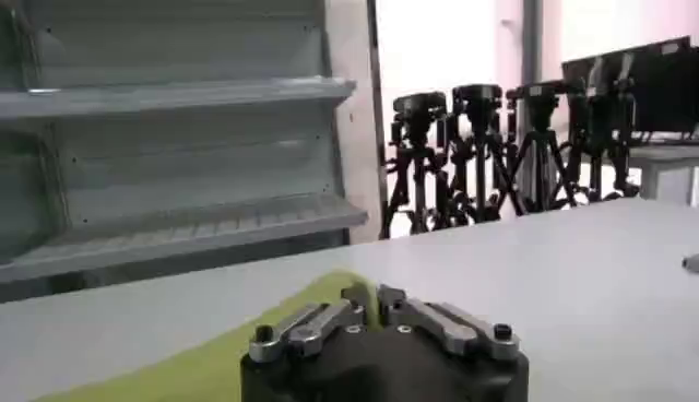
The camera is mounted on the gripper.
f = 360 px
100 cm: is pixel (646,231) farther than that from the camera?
No.

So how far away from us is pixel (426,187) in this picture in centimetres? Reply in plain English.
It's about 123.0 cm away.

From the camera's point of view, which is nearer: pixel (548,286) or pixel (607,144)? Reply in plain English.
Closer: pixel (548,286)

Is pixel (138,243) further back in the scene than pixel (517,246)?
Yes.

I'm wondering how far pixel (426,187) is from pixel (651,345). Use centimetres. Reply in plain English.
I get 97.4 cm.

